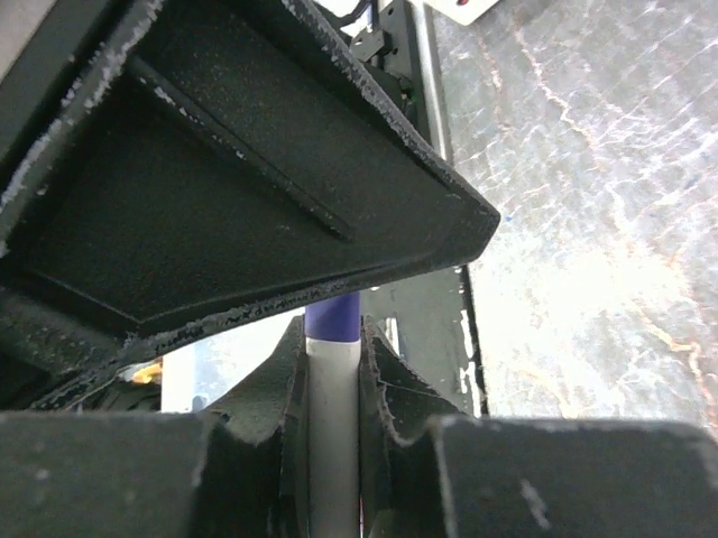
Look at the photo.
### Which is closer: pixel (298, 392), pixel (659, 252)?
Pixel (298, 392)

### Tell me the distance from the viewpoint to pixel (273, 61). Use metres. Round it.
0.08 metres

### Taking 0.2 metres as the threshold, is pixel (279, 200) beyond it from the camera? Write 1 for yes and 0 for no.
0

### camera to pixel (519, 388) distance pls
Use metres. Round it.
0.28 metres

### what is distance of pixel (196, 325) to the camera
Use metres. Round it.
0.08 metres

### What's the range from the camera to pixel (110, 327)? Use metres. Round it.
0.07 metres

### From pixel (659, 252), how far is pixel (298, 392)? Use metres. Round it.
0.21 metres

